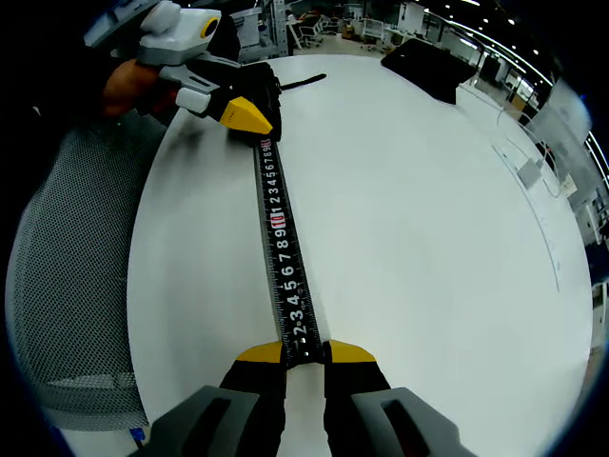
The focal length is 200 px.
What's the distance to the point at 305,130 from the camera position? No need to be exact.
20 centimetres from the camera.
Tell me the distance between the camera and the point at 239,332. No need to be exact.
Roughly 13 centimetres from the viewpoint.
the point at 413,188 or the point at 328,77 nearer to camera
The point at 413,188, I think.
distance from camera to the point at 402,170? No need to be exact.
Its depth is about 18 centimetres.
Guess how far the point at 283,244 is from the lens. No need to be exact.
I'd estimate 13 centimetres.
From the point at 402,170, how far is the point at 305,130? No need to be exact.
It comes to 11 centimetres.
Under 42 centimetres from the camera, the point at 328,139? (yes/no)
Yes
